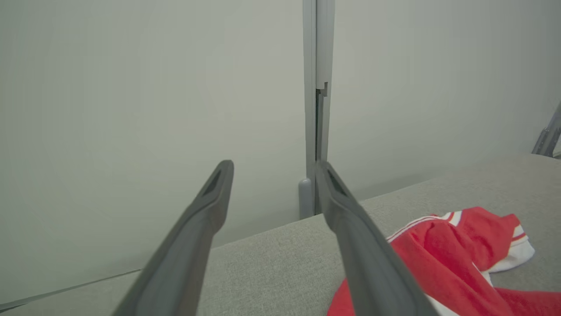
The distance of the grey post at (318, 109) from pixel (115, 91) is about 42.2 centimeters.
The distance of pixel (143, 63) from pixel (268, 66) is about 23.2 centimeters.
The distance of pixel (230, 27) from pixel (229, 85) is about 10.5 centimeters.
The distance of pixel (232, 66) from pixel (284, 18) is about 13.7 centimeters.
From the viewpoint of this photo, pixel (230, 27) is 39.6 centimeters away.
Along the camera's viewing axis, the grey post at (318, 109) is 52.3 centimeters out.
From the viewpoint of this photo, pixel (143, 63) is 38.4 centimeters away.
